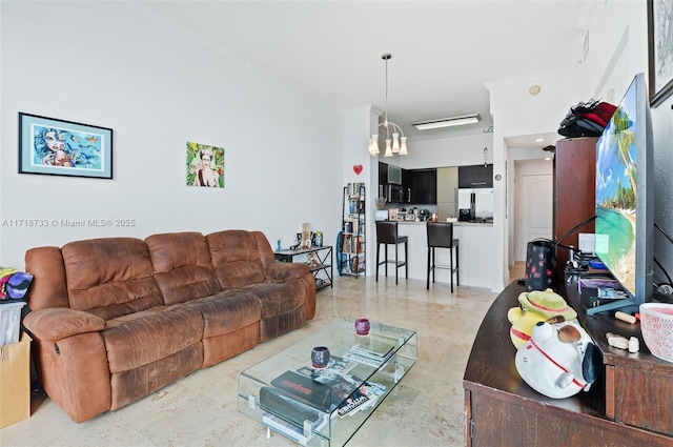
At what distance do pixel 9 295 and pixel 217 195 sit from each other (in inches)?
77.1

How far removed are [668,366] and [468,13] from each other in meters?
3.20

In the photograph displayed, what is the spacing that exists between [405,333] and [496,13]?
294 centimetres

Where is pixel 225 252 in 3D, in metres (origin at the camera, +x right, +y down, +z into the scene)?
(-1.14, 0.30, 3.31)

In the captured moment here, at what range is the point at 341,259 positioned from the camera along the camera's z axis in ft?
18.5

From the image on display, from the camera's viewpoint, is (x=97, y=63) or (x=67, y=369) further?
(x=97, y=63)

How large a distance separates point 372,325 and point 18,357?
7.23 ft

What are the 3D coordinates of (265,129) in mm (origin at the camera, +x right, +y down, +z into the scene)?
(-928, -1224, 4230)

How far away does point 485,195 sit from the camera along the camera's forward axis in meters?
6.61

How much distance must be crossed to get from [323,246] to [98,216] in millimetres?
2894

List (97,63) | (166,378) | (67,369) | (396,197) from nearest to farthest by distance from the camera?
(67,369), (166,378), (97,63), (396,197)

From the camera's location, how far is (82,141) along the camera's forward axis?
2555mm

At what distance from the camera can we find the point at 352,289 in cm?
473

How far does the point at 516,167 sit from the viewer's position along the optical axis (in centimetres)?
722

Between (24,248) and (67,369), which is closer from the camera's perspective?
(67,369)

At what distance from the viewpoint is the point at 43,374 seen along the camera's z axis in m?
1.97

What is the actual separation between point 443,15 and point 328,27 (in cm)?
108

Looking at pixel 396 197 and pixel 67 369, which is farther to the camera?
pixel 396 197

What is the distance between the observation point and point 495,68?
13.4ft

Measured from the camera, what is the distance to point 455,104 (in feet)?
17.5

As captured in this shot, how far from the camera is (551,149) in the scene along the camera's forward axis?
16.0ft

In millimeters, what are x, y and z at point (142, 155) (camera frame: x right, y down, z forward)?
(-1773, -625, 2957)

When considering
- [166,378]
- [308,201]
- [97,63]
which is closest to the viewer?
[166,378]
